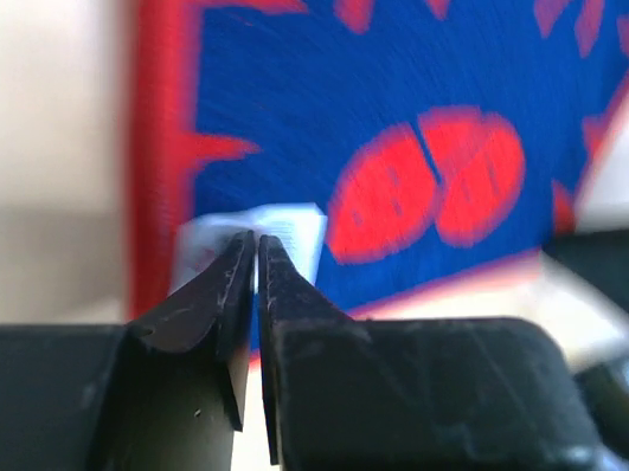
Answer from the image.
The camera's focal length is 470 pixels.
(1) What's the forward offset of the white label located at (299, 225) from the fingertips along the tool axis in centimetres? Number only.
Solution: 1.2
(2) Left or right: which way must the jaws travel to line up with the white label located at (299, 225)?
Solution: right
